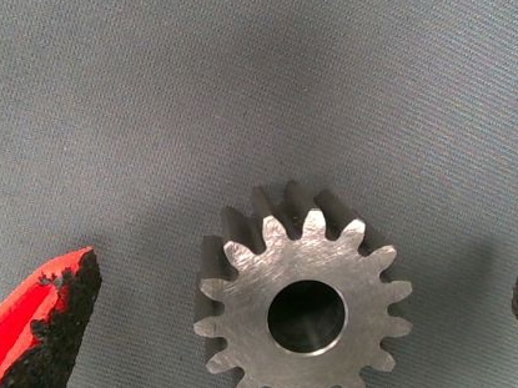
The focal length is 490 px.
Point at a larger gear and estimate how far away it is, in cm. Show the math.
Position in the image: (287, 338)
Edge pixels: (200, 288), (387, 311)
Size in pixels = √((387 - 200)² + (311 - 288)²) = 188 px
Real size ≈ 3.7 cm
Distance from the camera = focal length × real size / size in pixels = 490 × 3.7 / 188 = 9.6 cm
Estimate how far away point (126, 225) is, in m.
0.11
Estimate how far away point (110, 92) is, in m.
0.10
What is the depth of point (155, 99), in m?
0.11
